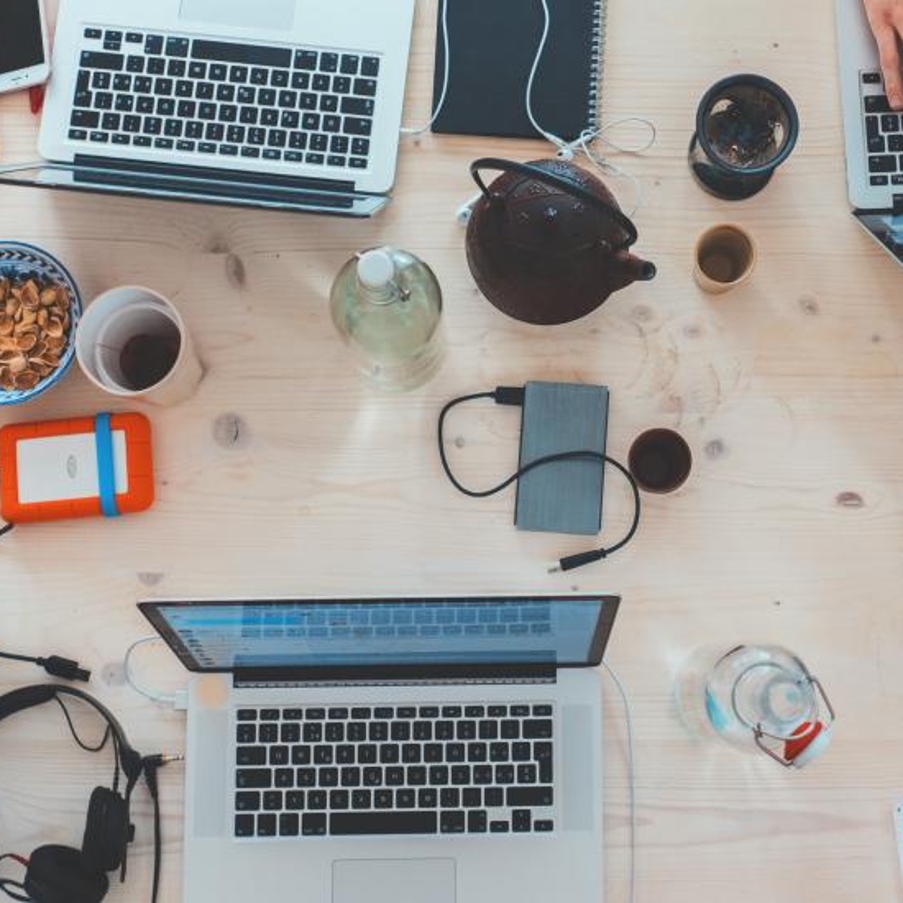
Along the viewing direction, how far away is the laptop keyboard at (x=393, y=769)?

~39.9 inches.

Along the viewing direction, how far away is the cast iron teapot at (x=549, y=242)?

~36.4 inches.

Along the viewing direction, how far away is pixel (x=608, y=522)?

~42.4 inches.

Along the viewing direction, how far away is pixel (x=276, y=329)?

~43.0 inches.

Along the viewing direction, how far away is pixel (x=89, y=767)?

~41.2 inches.

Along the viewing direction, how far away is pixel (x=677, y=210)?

~43.7 inches.

